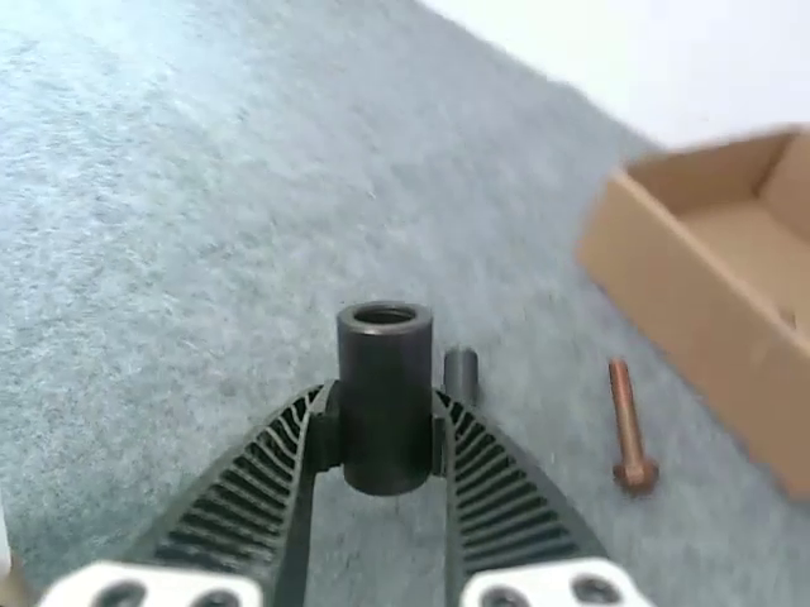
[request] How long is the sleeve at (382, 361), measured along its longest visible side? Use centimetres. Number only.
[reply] 4.3
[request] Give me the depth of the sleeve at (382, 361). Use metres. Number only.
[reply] 0.116
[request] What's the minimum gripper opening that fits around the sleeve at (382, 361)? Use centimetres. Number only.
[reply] 1.9
